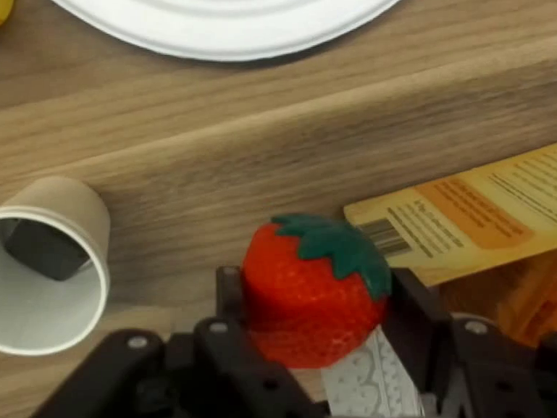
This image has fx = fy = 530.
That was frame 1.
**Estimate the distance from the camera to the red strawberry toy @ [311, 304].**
about 14.6 centimeters

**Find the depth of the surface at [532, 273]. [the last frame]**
about 22.3 centimeters

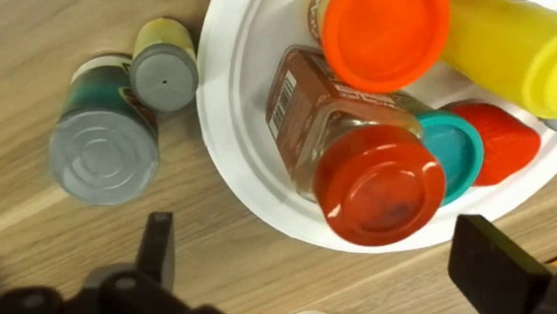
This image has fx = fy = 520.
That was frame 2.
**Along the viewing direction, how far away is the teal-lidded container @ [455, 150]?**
about 24.9 centimeters

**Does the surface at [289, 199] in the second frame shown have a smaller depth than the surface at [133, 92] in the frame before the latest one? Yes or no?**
no

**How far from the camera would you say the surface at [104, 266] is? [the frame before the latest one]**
about 19.0 centimeters

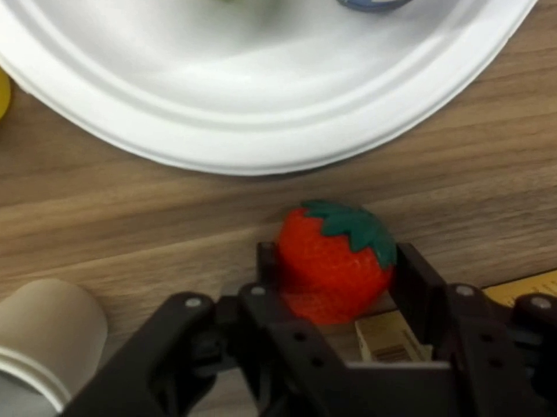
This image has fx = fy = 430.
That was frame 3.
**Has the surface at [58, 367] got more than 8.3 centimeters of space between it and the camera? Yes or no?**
yes

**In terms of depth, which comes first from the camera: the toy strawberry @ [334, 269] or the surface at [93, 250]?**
the toy strawberry @ [334, 269]

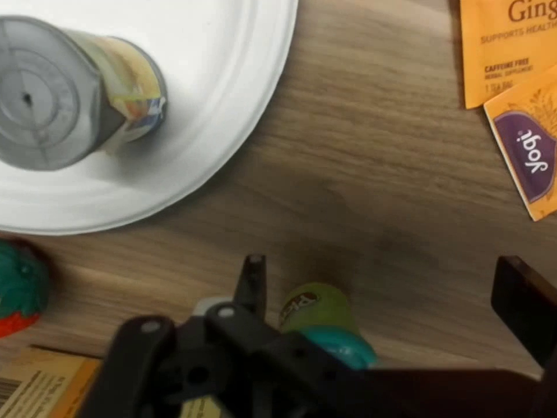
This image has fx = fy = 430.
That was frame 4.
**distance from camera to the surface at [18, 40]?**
about 12.5 centimeters

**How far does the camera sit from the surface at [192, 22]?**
about 17.9 centimeters

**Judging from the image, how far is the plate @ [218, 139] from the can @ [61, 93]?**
about 6.4 centimeters

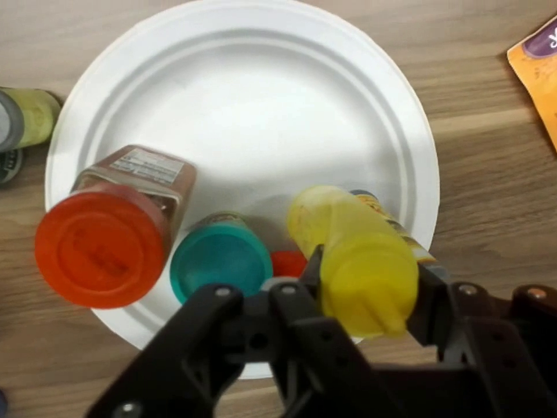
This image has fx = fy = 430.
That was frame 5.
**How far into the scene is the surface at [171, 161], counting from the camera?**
about 22.2 centimeters

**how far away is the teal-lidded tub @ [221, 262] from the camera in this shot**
about 20.9 centimeters

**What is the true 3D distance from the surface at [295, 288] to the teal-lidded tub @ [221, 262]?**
about 8.7 centimeters

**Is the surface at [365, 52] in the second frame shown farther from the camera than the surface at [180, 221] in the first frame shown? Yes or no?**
no

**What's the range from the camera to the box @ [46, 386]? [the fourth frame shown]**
about 21.2 centimeters

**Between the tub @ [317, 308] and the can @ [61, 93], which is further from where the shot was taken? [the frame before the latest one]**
the tub

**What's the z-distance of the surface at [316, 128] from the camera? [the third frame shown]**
about 15.3 centimeters

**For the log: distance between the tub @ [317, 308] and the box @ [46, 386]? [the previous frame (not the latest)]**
about 13.8 centimeters

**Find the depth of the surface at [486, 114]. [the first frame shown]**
about 25.6 centimeters

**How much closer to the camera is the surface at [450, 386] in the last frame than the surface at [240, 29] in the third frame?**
6.7 centimeters

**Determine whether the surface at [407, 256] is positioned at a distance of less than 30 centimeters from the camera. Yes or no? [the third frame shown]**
yes

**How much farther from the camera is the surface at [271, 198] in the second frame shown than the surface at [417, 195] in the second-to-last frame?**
8.4 centimeters

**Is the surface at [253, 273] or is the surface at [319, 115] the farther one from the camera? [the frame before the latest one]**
the surface at [319, 115]

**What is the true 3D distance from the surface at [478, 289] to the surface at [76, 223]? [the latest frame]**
about 12.9 centimeters

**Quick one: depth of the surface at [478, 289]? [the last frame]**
about 12.8 centimeters

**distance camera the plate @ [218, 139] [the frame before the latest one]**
about 17.9 centimeters

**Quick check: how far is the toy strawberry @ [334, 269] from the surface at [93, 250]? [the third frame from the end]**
about 10.3 centimeters

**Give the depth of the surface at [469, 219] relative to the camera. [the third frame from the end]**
about 19.0 centimeters

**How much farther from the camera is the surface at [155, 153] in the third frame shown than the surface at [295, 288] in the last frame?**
2.1 centimeters

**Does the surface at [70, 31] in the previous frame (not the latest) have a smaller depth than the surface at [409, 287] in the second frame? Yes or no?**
yes

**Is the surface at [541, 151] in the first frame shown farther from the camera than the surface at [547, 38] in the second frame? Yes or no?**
yes

